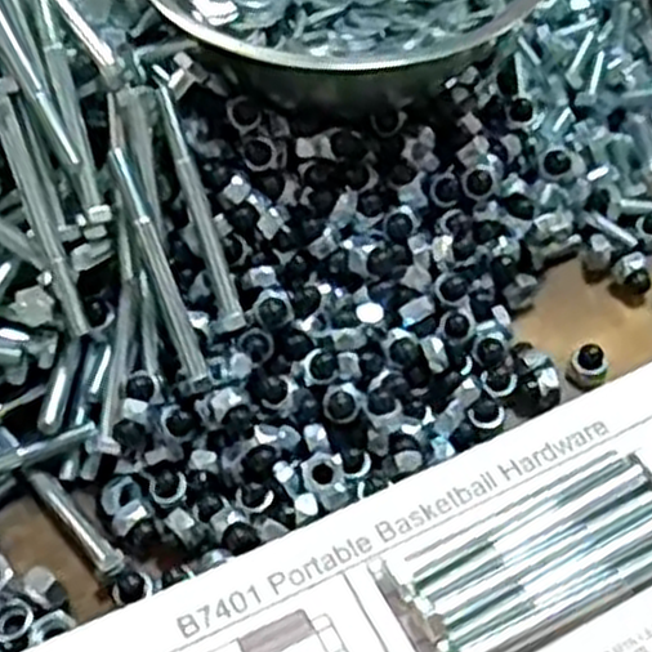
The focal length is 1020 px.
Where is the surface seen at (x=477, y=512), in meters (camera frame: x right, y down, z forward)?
(0.059, 0.072, 0.398)

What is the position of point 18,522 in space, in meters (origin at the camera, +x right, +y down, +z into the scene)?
(-0.128, 0.082, 0.423)

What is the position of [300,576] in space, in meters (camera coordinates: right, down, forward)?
(-0.009, 0.094, 0.385)

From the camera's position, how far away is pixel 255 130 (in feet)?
1.525

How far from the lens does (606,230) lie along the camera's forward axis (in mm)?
497

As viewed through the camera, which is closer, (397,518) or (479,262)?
(397,518)

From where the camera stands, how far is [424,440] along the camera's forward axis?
425 millimetres

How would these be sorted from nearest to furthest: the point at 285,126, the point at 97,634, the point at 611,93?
the point at 97,634
the point at 285,126
the point at 611,93

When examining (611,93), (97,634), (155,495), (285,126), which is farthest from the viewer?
(611,93)

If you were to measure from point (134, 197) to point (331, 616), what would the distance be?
185mm

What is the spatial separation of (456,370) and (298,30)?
169 millimetres

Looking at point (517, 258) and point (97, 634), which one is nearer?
point (97, 634)

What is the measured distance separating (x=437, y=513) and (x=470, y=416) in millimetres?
52

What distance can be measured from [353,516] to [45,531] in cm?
12.9

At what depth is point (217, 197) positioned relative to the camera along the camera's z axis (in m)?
0.442

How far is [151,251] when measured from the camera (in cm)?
42.3

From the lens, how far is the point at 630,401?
1.404 ft

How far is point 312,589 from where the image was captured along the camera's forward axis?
1.253ft

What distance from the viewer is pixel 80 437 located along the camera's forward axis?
425 millimetres

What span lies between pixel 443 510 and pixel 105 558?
0.438ft

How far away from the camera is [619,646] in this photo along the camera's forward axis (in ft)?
1.196

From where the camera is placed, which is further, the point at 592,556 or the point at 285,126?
the point at 285,126

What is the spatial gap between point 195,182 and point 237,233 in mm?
31
